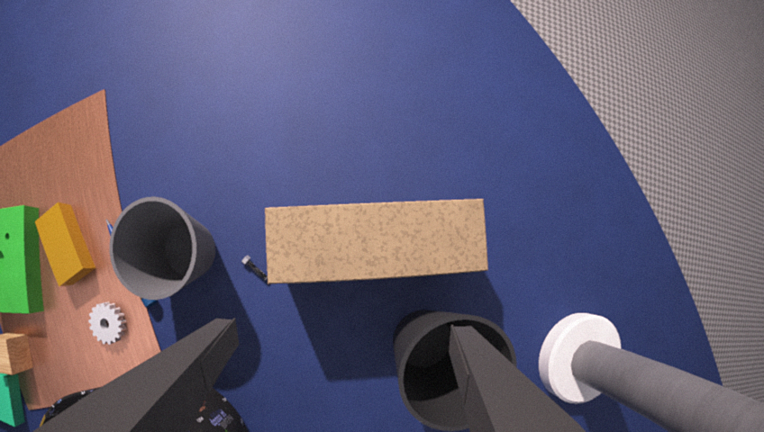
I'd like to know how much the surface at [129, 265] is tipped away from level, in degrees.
approx. 82°

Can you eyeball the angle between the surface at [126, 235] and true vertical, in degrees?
approx. 8°

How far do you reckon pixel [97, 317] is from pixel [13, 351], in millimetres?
approx. 122 mm

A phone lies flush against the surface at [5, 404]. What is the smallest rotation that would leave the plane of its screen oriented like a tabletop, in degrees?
approx. 1°

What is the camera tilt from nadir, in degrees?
approx. 8°

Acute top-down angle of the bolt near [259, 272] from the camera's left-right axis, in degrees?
approx. 40°

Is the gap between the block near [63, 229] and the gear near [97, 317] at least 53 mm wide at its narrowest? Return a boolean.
false

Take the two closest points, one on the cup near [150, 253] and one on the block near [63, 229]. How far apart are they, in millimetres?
approx. 74 mm

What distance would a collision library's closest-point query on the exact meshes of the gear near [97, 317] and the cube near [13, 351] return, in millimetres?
approx. 104 mm

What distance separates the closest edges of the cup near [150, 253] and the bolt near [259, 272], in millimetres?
approx. 25 mm

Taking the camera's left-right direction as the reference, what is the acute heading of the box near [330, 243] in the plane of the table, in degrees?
approx. 3°

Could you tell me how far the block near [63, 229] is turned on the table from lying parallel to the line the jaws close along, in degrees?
approx. 58°

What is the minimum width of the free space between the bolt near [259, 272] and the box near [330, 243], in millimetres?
approx. 13 mm

